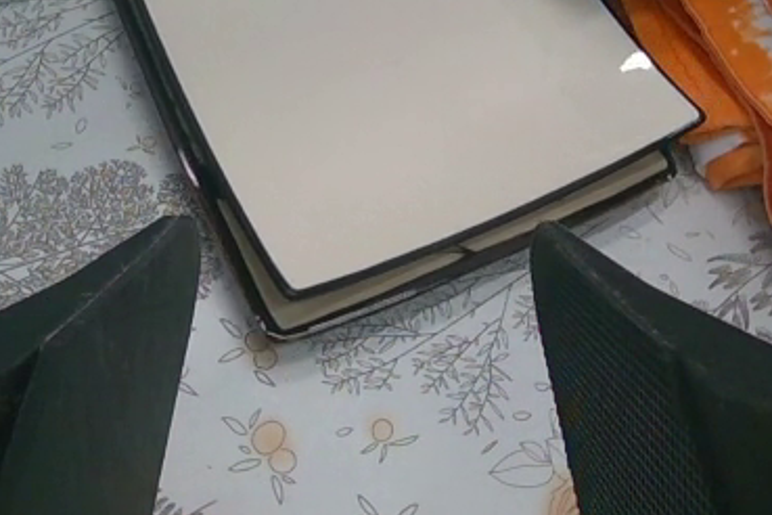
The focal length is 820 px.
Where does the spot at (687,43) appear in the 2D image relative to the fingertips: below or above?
above
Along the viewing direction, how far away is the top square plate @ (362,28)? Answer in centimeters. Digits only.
37.4
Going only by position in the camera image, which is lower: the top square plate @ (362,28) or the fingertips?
the fingertips
